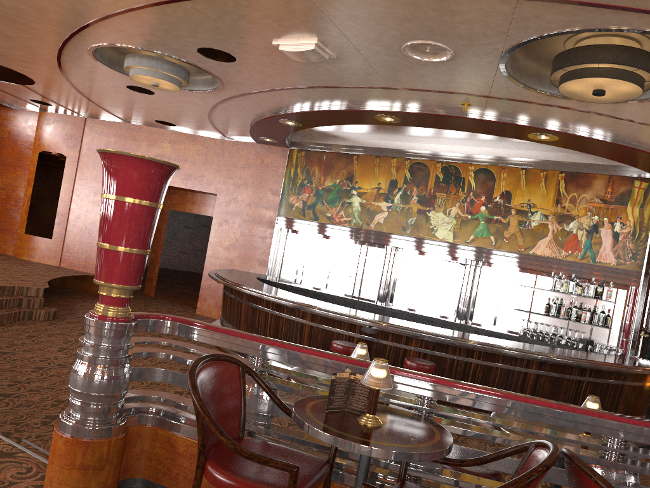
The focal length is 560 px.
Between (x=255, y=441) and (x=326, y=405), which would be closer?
(x=326, y=405)

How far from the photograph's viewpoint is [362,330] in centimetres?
671

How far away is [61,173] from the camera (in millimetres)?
18144

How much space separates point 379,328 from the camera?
6611 millimetres

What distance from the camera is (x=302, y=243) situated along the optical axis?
10.9 metres

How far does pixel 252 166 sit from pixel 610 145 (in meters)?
6.50

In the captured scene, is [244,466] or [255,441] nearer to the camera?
[244,466]

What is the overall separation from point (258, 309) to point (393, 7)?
464cm

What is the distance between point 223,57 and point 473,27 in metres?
3.75

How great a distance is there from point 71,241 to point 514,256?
8.75 meters

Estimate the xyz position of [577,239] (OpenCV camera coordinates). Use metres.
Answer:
(3.75, -0.18, 8.35)

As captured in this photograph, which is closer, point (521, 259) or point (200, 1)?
point (200, 1)

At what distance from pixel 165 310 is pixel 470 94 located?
7.53m

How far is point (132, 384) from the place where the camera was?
19.4ft

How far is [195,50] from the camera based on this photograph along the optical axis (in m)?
6.06

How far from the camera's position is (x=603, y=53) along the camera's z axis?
4284mm

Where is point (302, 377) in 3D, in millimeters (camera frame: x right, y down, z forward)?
(-107, 596, 2668)

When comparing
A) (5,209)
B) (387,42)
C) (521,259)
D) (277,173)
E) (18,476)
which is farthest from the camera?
(5,209)

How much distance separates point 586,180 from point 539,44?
4.11 m

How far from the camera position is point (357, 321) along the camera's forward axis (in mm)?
6452

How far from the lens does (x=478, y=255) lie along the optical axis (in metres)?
9.00

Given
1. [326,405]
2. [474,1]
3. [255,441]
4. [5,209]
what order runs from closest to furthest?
1. [326,405]
2. [255,441]
3. [474,1]
4. [5,209]

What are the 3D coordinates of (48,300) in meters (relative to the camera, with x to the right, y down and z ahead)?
(-4.83, 0.86, 9.83)
